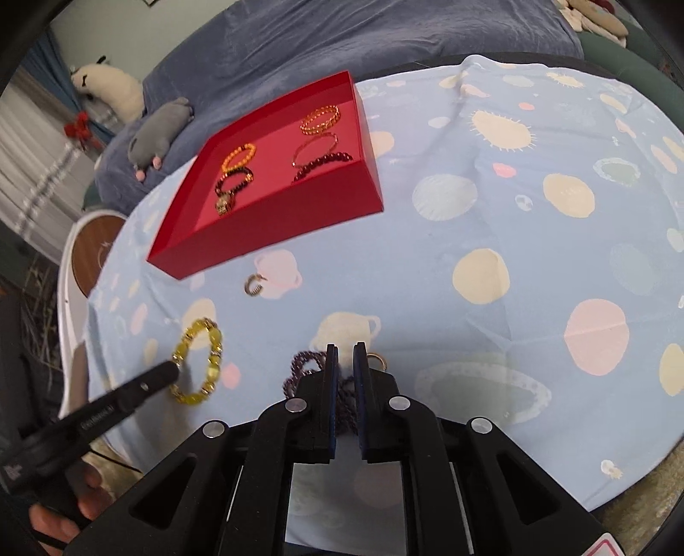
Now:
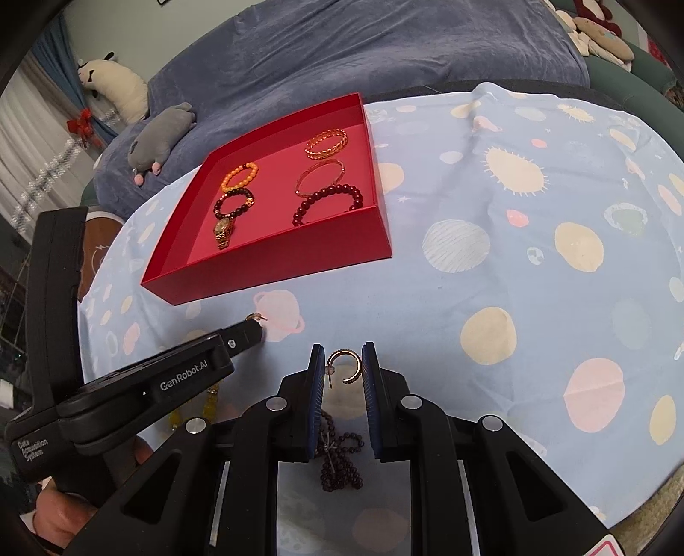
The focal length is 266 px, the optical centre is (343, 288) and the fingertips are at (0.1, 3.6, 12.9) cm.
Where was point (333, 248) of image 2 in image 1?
[327, 206]
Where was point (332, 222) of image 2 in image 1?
[324, 178]
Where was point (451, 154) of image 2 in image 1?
[439, 119]
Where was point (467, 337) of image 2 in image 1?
[459, 279]
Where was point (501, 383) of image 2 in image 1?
[497, 322]
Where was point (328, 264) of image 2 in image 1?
[323, 222]
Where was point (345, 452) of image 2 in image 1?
[348, 396]
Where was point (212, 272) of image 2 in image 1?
[215, 240]
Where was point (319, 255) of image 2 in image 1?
[315, 214]
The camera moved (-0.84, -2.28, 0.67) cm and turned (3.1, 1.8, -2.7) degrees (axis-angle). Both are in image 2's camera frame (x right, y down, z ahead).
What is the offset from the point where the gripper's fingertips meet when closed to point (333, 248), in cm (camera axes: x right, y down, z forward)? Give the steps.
Same point in image 1: (327, 206)
Lens distortion: too large to triangulate
Depth by eye ≈ 17.4 cm
Right of the camera = (x − centre x) × depth ÷ focal length = (333 − 343) × 17.4 ÷ 266 = -0.7 cm
Down from the camera = (y − centre y) × depth ÷ focal length = (248 − 288) × 17.4 ÷ 266 = -2.6 cm
Offset = (right, down, depth) − fingertips = (-0.7, -2.6, 17.4) − (0.1, 3.6, 12.9) = (-0.8, -6.2, 4.5) cm
Would the fingertips close on that exact spot? no
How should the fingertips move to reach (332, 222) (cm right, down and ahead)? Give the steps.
Same point in image 1: (324, 178)
Lens distortion: too large to triangulate
Depth by eye ≈ 15.3 cm
Right of the camera = (x − centre x) × depth ÷ focal length = (332 − 343) × 15.3 ÷ 266 = -0.6 cm
Down from the camera = (y − centre y) × depth ÷ focal length = (222 − 288) × 15.3 ÷ 266 = -3.8 cm
Offset = (right, down, depth) − fingertips = (-0.6, -3.8, 15.3) − (0.1, 3.6, 12.9) = (-0.7, -7.4, 2.4) cm
Would the fingertips close on that exact spot? no
